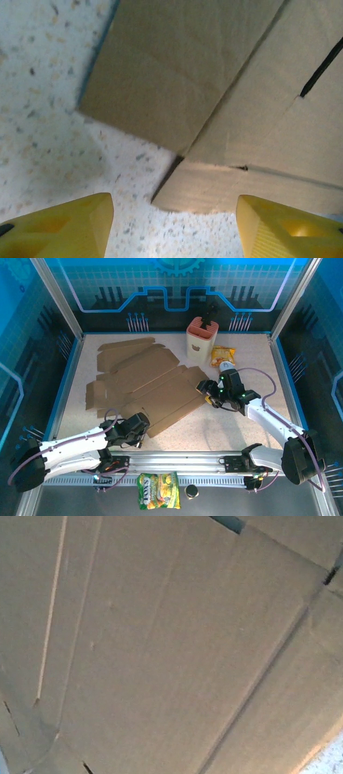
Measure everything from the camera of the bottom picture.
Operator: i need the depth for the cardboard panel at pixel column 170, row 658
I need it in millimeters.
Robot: The camera is 261 millimeters from the cardboard panel at pixel column 170, row 658.
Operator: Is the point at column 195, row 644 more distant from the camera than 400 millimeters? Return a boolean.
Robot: False
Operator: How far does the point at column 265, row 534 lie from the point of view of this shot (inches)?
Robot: Around 7.7 inches.
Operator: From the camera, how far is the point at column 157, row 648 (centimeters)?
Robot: Close to 26.9 centimeters.
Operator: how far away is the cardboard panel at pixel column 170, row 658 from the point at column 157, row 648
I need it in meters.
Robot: About 0.015 meters, straight-line.
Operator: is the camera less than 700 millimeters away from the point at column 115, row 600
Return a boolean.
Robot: True
